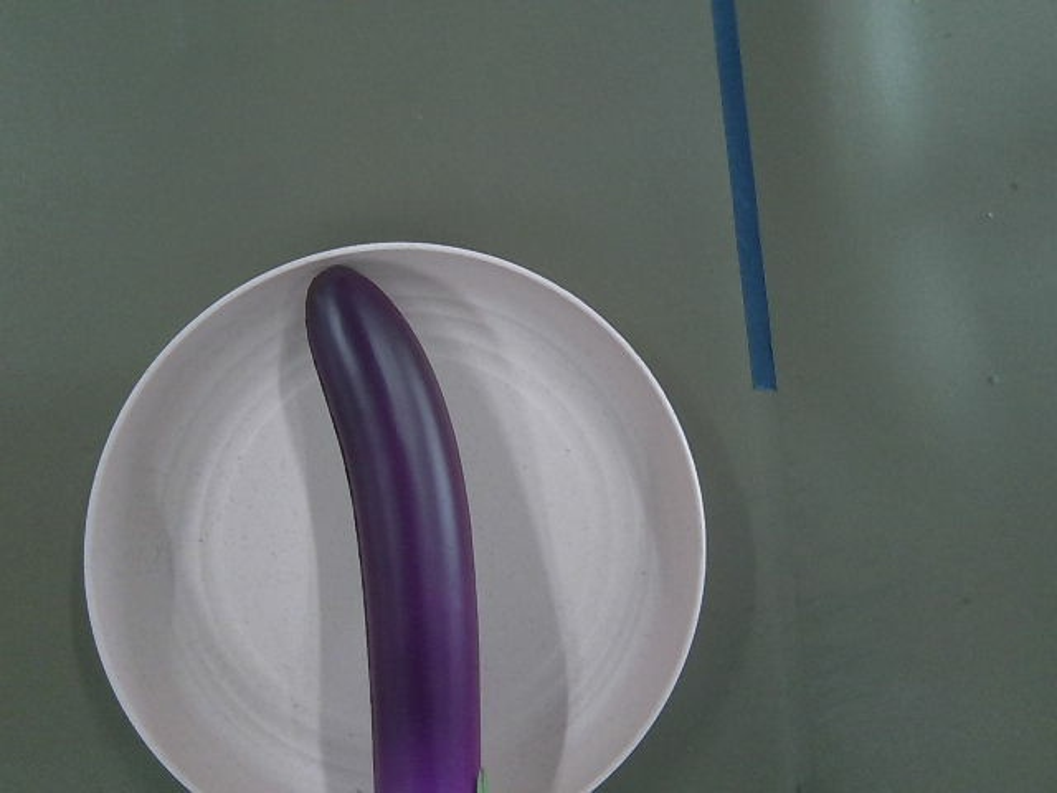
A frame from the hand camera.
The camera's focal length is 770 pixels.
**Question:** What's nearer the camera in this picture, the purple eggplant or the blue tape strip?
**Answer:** the purple eggplant

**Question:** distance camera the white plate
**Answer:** 29.9 cm

